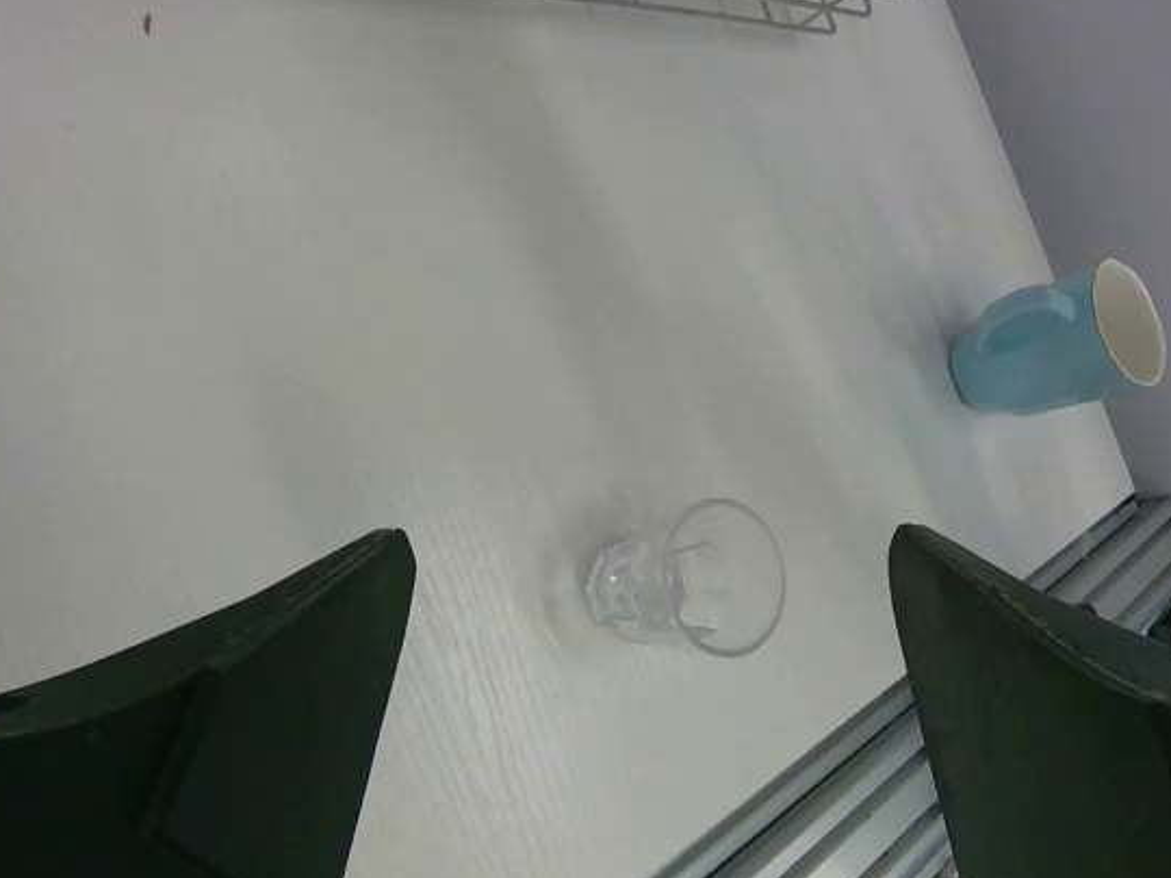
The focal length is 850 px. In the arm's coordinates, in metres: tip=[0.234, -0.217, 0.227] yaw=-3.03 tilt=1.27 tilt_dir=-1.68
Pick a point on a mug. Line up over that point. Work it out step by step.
Mug: at (1081, 339)
Spot straight below the gripper: (329, 643)
Gap right in the image ≈ 0.383 m
Gap up in the image ≈ 0.188 m
Image right, in the arm's axes = (cos(yaw), sin(yaw)) = (cos(-3.03), sin(-3.03)) = (-0.994, -0.111)
Image up, in the arm's axes = (-sin(yaw), cos(yaw)) = (0.111, -0.994)
Move = gap right · image right + gap up · image up = 0.383 · (-0.994, -0.111) + 0.188 · (0.111, -0.994) = (-0.360, -0.229) m
Target = tip + move = (0.234, -0.217) + (-0.360, -0.229) = (-0.126, -0.446) m
Distance to move = √((-0.360)² + (-0.229)²) = 0.427 m
Lined up to begin with (within 0.02 m)? 0.427 ≥ 0.02, so no
